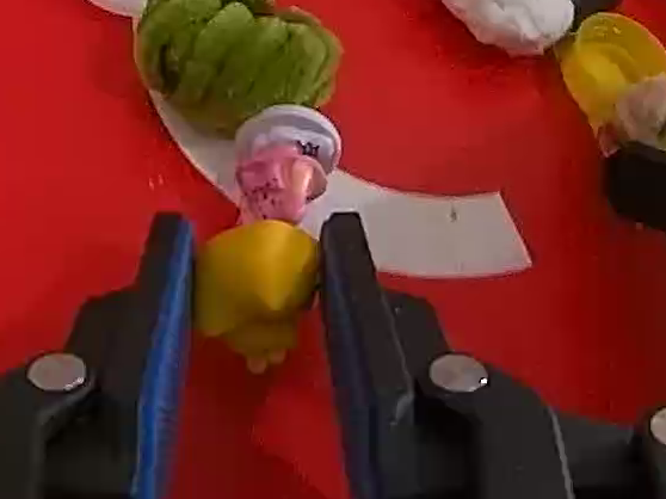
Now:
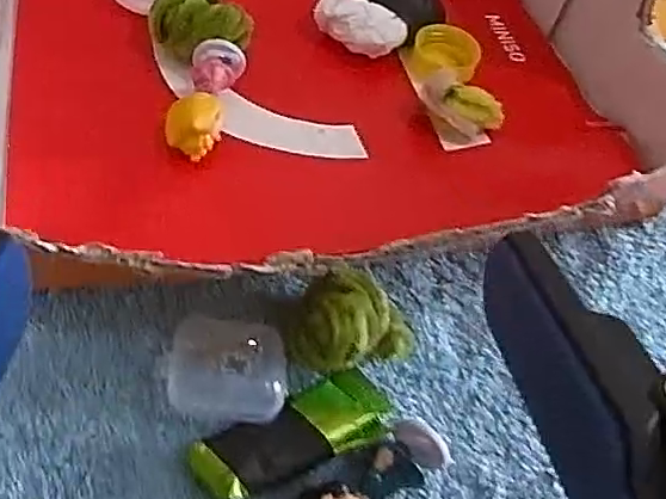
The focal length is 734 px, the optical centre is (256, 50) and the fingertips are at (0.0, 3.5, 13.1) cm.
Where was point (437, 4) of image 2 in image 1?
out of view
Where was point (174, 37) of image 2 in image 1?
[192, 90]
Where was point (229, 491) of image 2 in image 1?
out of view
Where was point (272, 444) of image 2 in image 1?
out of view
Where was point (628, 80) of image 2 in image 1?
out of view
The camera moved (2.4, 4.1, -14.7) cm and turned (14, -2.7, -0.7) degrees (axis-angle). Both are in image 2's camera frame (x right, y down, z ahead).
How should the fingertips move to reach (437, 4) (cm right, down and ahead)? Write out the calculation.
Match in image 1: out of view, so can't triangulate
Estimated depth ≈ 33.9 cm
Right of the camera ≈ 8.5 cm
Down from the camera ≈ -2.2 cm
From the fingertips = (right, down, depth) − fingertips = (8.5, -2.2, 33.9) − (0.0, 3.5, 13.1) = (8.5, -5.7, 20.8) cm
Would closing now pinch that exact spot? no
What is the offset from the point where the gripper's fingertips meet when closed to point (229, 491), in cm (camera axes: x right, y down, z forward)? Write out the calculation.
Match in image 1: out of view, so can't triangulate
Estimated depth ≈ 17.6 cm
Right of the camera ≈ -0.7 cm
Down from the camera ≈ 12.1 cm
From the fingertips = (right, down, depth) − fingertips = (-0.7, 12.1, 17.6) − (0.0, 3.5, 13.1) = (-0.7, 8.6, 4.5) cm
Would closing now pinch that exact spot? no
